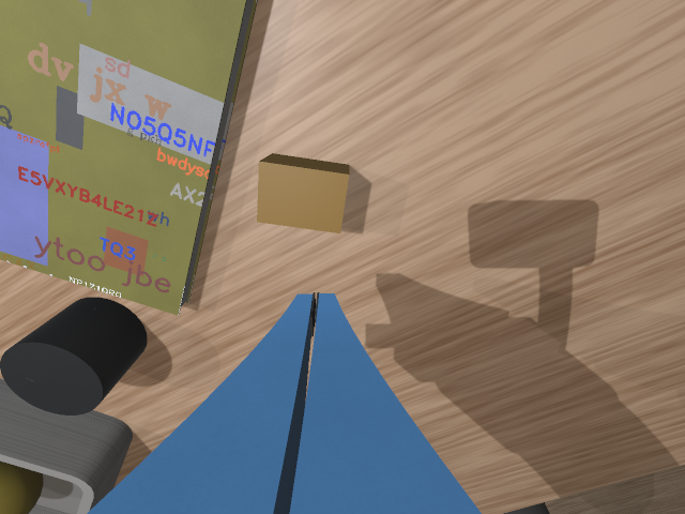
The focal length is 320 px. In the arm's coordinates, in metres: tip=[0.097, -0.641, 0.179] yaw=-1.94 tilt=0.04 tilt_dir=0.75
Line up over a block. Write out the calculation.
Block: at (302, 193)
Where the gripper would land: (328, 228)
Error right in the image ≈ -0.011 m
Error up in the image ≈ 0.030 m
Image right, in the arm's axes = (cos(yaw), sin(yaw)) = (cos(-1.94), sin(-1.94)) = (-0.361, -0.933)
Image up, in the arm's axes = (-sin(yaw), cos(yaw)) = (0.933, -0.361)
Move = error right × image right + error up × image up = -0.011 × (-0.361, -0.933) + 0.030 × (0.933, -0.361) = (0.032, -0.001) m
New position = tip + move = (0.097, -0.641) + (0.032, -0.001) = (0.129, -0.642) m
Length of the move = √(0.032² + (-0.001)²) = 0.032 m
Lined up already (within 0.02 m)? 0.032 ≥ 0.02, so no
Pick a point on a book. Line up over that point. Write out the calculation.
Book: at (116, 137)
Where the gripper would land: (328, 228)
Error right in the image ≈ -0.106 m
Error up in the image ≈ 0.055 m
Image right, in the arm's axes = (cos(yaw), sin(yaw)) = (cos(-1.94), sin(-1.94)) = (-0.361, -0.933)
Image up, in the arm's axes = (-sin(yaw), cos(yaw)) = (0.933, -0.361)
Move = error right × image right + error up × image up = -0.106 × (-0.361, -0.933) + 0.055 × (0.933, -0.361) = (0.090, 0.079) m
New position = tip + move = (0.097, -0.641) + (0.090, 0.079) = (0.187, -0.562) m
Length of the move = √(0.090² + 0.079²) = 0.120 m
Lined up already (within 0.02 m)? 0.120 ≥ 0.02, so no
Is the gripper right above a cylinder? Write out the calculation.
Cylinder: at (75, 357)
Where the gripper would land: (328, 228)
Error right in the image ≈ -0.144 m
Error up in the image ≈ -0.060 m
Image right, in the arm's axes = (cos(yaw), sin(yaw)) = (cos(-1.94), sin(-1.94)) = (-0.361, -0.933)
Image up, in the arm's axes = (-sin(yaw), cos(yaw)) = (0.933, -0.361)
Move = error right × image right + error up × image up = -0.144 × (-0.361, -0.933) + (-0.060) × (0.933, -0.361) = (-0.004, 0.156) m
New position = tip + move = (0.097, -0.641) + (-0.004, 0.156) = (0.093, -0.485) m
Length of the move = √((-0.004)² + 0.156²) = 0.156 m
Lined up (within 0.02 m)? 0.156 ≥ 0.02, so no
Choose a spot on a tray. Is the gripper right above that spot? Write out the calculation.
Tray: at (63, 452)
Where the gripper would land: (328, 228)
Error right in the image ≈ -0.199 m
Error up in the image ≈ -0.162 m
Image right, in the arm's axes = (cos(yaw), sin(yaw)) = (cos(-1.94), sin(-1.94)) = (-0.361, -0.933)
Image up, in the arm's axes = (-sin(yaw), cos(yaw)) = (0.933, -0.361)
Move = error right × image right + error up × image up = -0.199 × (-0.361, -0.933) + (-0.162) × (0.933, -0.361) = (-0.079, 0.244) m
New position = tip + move = (0.097, -0.641) + (-0.079, 0.244) = (0.018, -0.397) m
Length of the move = √((-0.079)² + 0.244²) = 0.256 m
Lined up (within 0.02 m)? 0.256 ≥ 0.02, so no
